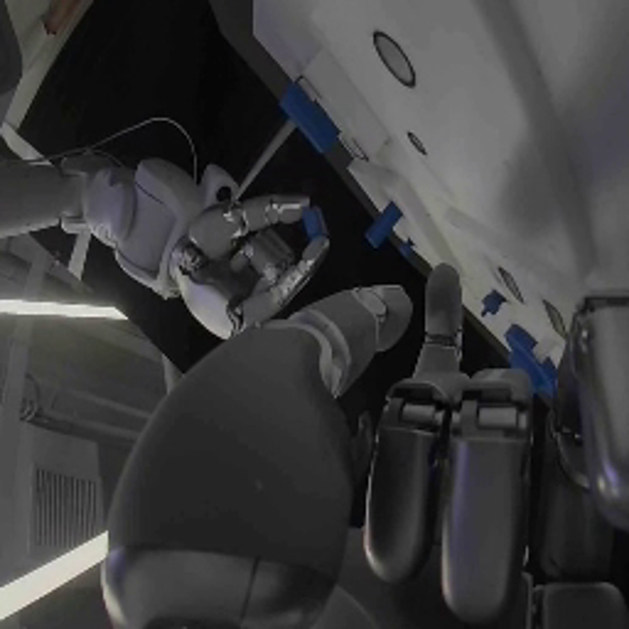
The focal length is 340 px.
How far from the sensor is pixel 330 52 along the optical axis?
188 millimetres

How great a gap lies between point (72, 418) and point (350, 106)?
2.727m

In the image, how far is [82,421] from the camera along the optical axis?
2130 millimetres

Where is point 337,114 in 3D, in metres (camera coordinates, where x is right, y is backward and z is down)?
(0.013, -0.211, -0.108)

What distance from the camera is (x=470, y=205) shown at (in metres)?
0.150

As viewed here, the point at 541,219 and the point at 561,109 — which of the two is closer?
the point at 561,109

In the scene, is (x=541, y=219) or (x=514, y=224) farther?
(x=514, y=224)

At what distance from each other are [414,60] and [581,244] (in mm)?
77

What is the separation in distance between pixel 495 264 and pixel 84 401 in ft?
9.081

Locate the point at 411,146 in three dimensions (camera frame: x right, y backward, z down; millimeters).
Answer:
(51, -167, -74)

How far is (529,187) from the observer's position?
0.091 metres

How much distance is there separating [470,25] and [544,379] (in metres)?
0.232

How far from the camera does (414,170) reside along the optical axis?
22.3 centimetres

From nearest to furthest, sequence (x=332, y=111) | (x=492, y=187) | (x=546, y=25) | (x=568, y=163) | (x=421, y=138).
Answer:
(x=546, y=25) → (x=568, y=163) → (x=492, y=187) → (x=421, y=138) → (x=332, y=111)

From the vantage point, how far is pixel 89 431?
7.060ft

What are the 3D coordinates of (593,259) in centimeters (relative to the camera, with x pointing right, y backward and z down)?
(9.9, -9.2, -1.8)

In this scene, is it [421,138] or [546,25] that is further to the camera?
[421,138]

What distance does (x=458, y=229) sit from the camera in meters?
0.192

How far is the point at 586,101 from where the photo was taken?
5.7 centimetres

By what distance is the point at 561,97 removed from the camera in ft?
0.207

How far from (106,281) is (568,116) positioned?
151.8 cm

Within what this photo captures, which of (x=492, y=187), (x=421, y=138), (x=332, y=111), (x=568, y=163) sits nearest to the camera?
(x=568, y=163)

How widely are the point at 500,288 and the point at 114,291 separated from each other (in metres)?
1.441
